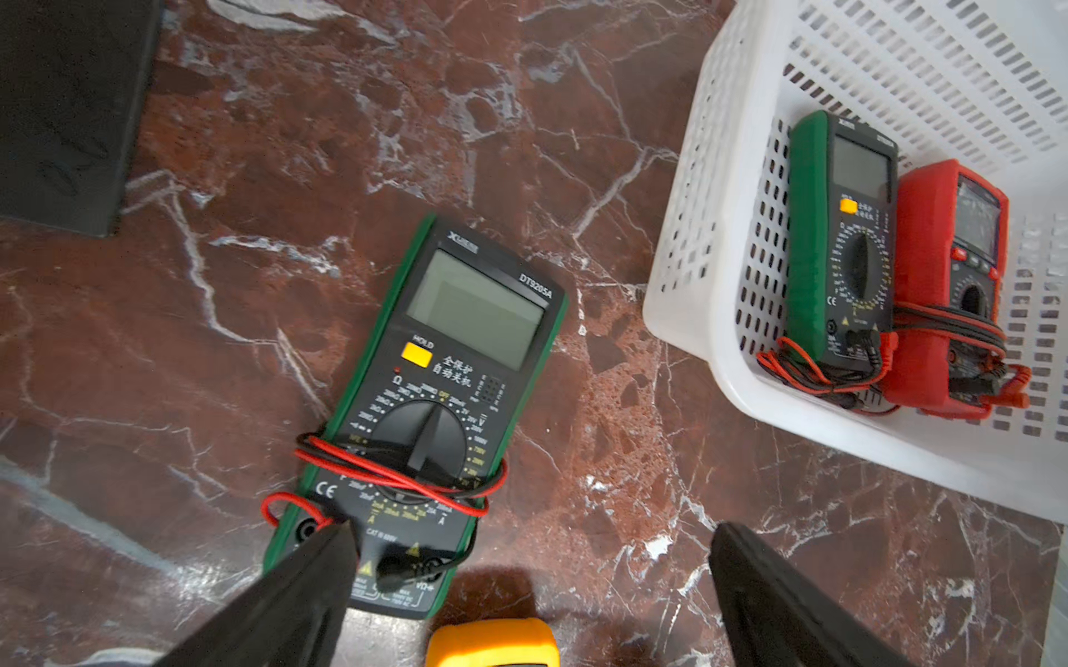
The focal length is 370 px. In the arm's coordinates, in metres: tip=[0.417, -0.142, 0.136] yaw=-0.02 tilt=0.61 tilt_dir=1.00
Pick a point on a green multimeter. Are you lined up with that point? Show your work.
Green multimeter: at (843, 158)
Going straight down, the gripper lands at: (466, 450)
Error right in the picture ≈ 0.266 m
Error up in the picture ≈ 0.171 m
Picture right, in the arm's axes = (cos(yaw), sin(yaw)) = (cos(-0.02), sin(-0.02)) = (1.000, -0.020)
Picture up, in the arm's axes = (-sin(yaw), cos(yaw)) = (0.020, 1.000)
Move = error right · picture right + error up · picture up = 0.266 · (1.000, -0.020) + 0.171 · (0.020, 1.000) = (0.269, 0.166) m
New position = tip + move = (0.417, -0.142) + (0.269, 0.166) = (0.686, 0.024) m
Distance to move = √(0.269² + 0.166²) = 0.316 m
Lined up (within 0.02 m)? 0.316 ≥ 0.02, so no
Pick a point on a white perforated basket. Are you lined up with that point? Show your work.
White perforated basket: at (943, 73)
Going straight down, the gripper lands at: (466, 450)
Error right in the picture ≈ 0.298 m
Error up in the picture ≈ 0.211 m
Picture right, in the arm's axes = (cos(yaw), sin(yaw)) = (cos(-0.02), sin(-0.02)) = (1.000, -0.020)
Picture up, in the arm's axes = (-sin(yaw), cos(yaw)) = (0.020, 1.000)
Move = error right · picture right + error up · picture up = 0.298 · (1.000, -0.020) + 0.211 · (0.020, 1.000) = (0.302, 0.205) m
New position = tip + move = (0.417, -0.142) + (0.302, 0.205) = (0.719, 0.063) m
Distance to move = √(0.302² + 0.205²) = 0.365 m
Lined up (within 0.02 m)? 0.365 ≥ 0.02, so no
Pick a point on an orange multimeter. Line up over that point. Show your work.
Orange multimeter: at (495, 642)
Going straight down, the gripper lands at: (466, 450)
Error right in the picture ≈ 0.017 m
Error up in the picture ≈ -0.095 m
Picture right, in the arm's axes = (cos(yaw), sin(yaw)) = (cos(-0.02), sin(-0.02)) = (1.000, -0.020)
Picture up, in the arm's axes = (-sin(yaw), cos(yaw)) = (0.020, 1.000)
Move = error right · picture right + error up · picture up = 0.017 · (1.000, -0.020) + (-0.095) · (0.020, 1.000) = (0.015, -0.095) m
New position = tip + move = (0.417, -0.142) + (0.015, -0.095) = (0.432, -0.237) m
Distance to move = √(0.015² + (-0.095)²) = 0.096 m
Lined up before the move (within 0.02 m)? 0.096 ≥ 0.02, so no
